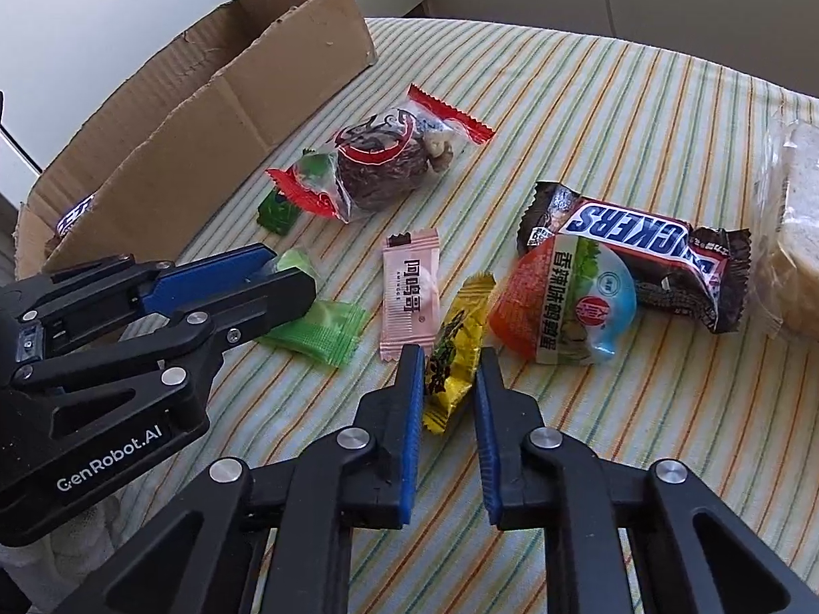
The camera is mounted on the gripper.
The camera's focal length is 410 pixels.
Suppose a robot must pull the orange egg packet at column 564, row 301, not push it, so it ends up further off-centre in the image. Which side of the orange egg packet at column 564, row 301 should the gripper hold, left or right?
right
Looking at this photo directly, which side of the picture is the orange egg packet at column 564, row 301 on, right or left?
right
